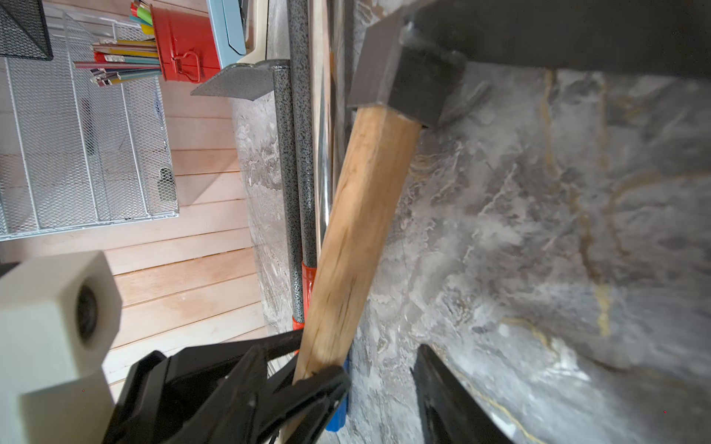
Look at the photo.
<question>On which side, left or right, of the fingers is the long wooden handle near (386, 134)?
A: right
B: left</question>
<answer>A: right</answer>
<question>After going 1 centimeter forward, am I still short of the long wooden handle?
A: No
B: Yes</question>
<answer>B: Yes</answer>
<question>Report the long wooden handle's offset above or below the gripper's aim line in the gripper's frame.
A: 7.4 centimeters down
B: 7.4 centimeters up</question>
<answer>B: 7.4 centimeters up</answer>
